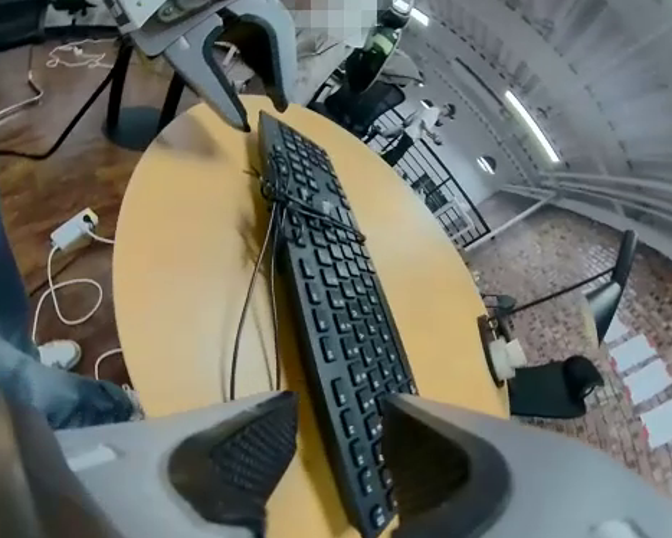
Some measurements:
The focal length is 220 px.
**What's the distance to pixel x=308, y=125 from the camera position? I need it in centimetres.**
43.4cm

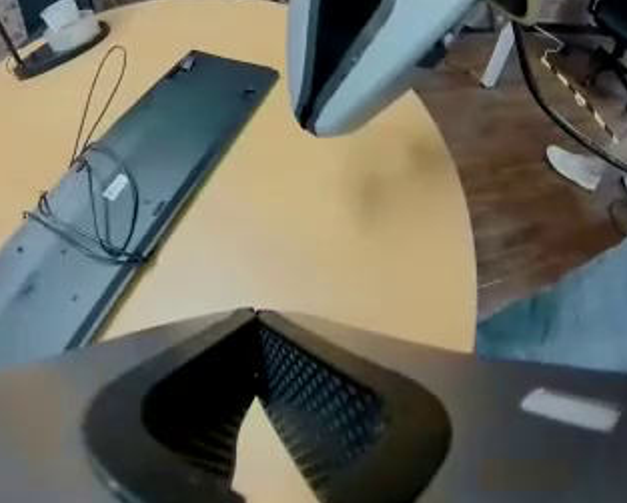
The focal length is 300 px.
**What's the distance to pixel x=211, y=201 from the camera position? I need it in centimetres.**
25.3cm

